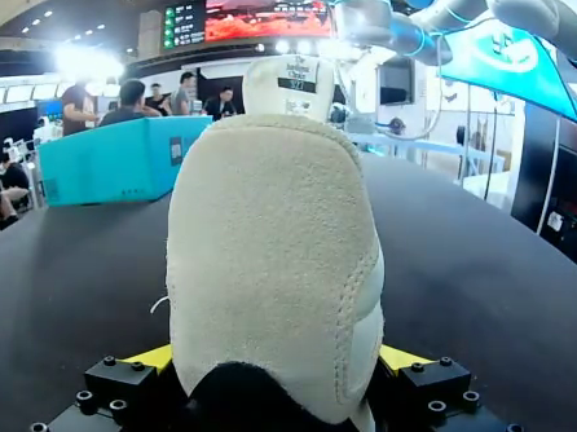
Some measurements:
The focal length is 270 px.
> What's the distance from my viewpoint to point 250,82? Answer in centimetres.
Estimated at 18.8 cm.
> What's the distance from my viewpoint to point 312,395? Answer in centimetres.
Estimated at 6.2 cm.
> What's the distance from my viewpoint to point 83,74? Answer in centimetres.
Estimated at 428.2 cm.
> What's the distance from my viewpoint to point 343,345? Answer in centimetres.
Estimated at 6.3 cm.
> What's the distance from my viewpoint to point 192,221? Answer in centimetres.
Estimated at 6.7 cm.
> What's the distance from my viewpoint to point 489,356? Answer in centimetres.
Estimated at 12.3 cm.
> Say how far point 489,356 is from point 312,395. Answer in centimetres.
roughly 14.4 cm
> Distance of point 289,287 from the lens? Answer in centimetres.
Maybe 6.3 cm.
